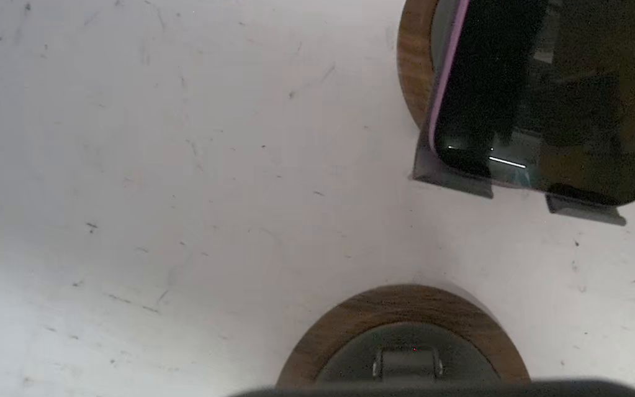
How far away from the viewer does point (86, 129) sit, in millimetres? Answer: 170 mm or so.
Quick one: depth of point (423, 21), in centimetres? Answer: Roughly 15.4 cm from the viewpoint.
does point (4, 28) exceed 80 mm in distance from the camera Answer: yes
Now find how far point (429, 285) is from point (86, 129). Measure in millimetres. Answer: Roughly 129 mm in a straight line.
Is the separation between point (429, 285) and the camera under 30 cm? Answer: yes
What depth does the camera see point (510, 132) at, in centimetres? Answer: The camera is 11.0 cm from point (510, 132).
